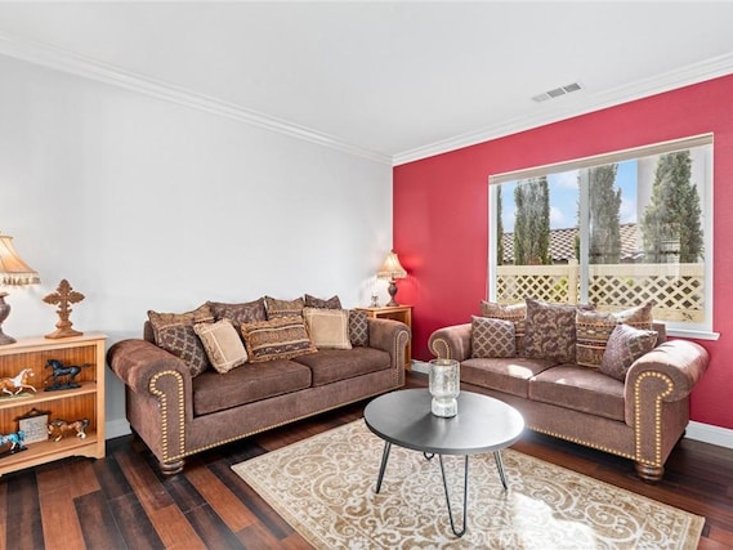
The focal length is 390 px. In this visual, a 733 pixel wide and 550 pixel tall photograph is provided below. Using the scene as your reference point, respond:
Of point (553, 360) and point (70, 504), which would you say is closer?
point (70, 504)

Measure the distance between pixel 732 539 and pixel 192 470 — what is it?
287 centimetres

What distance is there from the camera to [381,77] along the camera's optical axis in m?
2.99

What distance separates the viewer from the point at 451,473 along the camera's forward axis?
92.5 inches

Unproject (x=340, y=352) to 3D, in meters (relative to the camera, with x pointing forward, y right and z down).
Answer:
(3.50, -0.23, 0.70)

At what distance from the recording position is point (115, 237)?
3.00 meters

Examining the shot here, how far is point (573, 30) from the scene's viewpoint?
2391 millimetres

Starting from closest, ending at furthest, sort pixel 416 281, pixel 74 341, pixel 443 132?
pixel 74 341 < pixel 443 132 < pixel 416 281

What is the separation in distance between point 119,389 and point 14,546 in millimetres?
1314

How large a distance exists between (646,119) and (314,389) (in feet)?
11.3

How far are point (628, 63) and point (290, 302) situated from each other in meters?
3.33

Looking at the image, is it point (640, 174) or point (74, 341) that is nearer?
point (74, 341)

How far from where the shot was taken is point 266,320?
358 cm

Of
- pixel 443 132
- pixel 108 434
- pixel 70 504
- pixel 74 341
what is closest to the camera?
pixel 70 504

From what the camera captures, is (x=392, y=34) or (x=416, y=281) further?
(x=416, y=281)

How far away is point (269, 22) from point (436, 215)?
9.18 feet

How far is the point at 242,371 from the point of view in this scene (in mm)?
2891

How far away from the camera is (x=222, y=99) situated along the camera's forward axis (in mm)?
3406

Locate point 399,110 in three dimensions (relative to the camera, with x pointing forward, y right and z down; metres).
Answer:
(3.59, 0.31, -1.53)

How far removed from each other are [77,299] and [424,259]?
3427 mm

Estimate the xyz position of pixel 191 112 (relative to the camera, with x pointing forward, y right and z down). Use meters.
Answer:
(3.37, -1.52, -1.41)

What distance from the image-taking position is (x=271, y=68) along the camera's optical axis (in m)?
2.87

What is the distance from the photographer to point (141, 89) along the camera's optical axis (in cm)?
308
